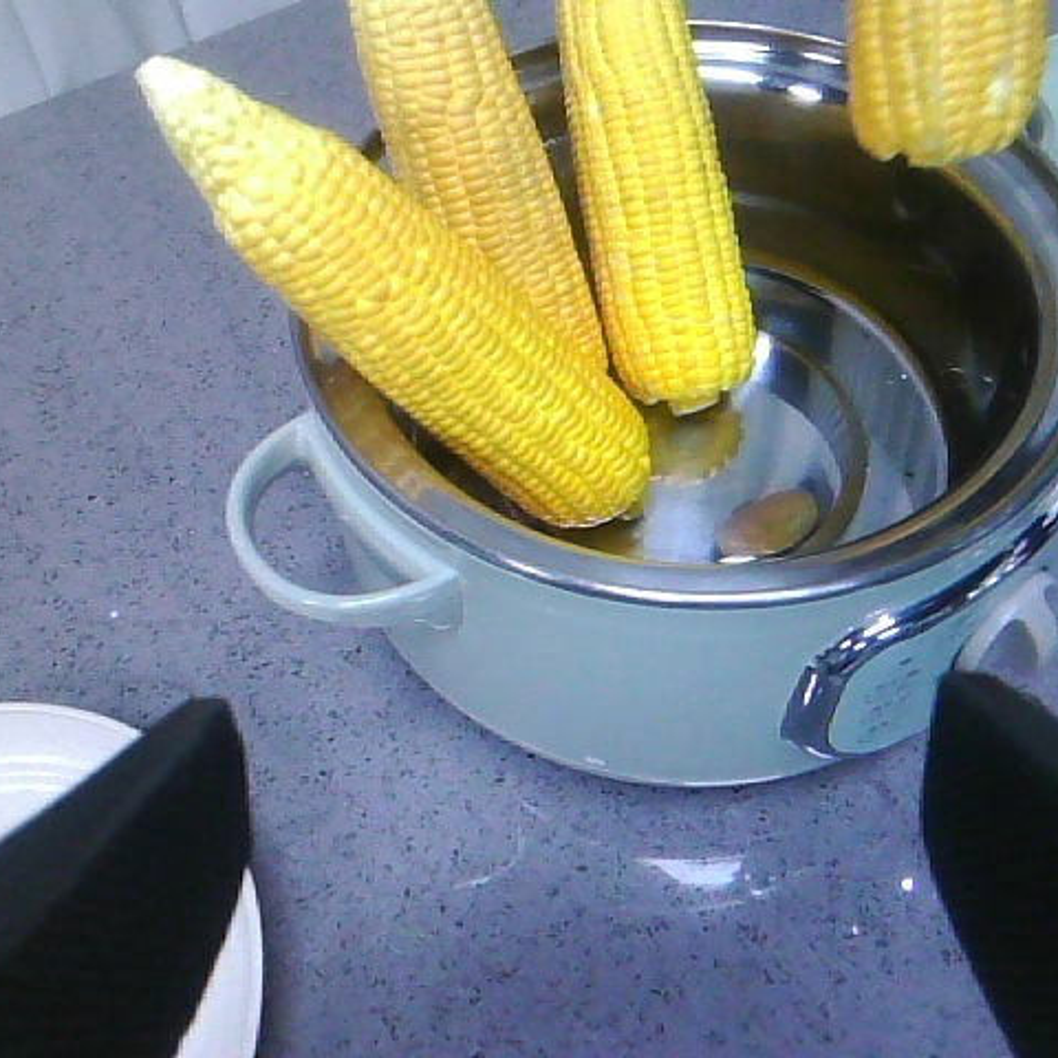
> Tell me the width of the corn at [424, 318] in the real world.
about 4.3 cm
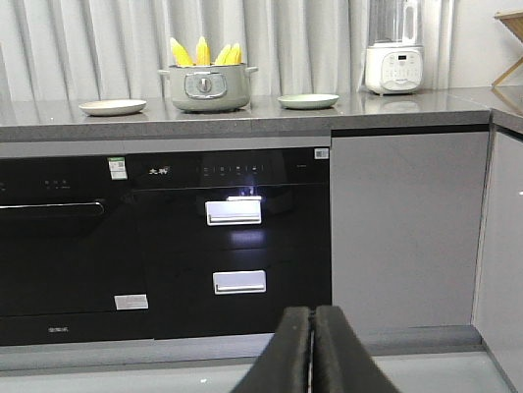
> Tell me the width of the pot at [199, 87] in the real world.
about 12.4 cm
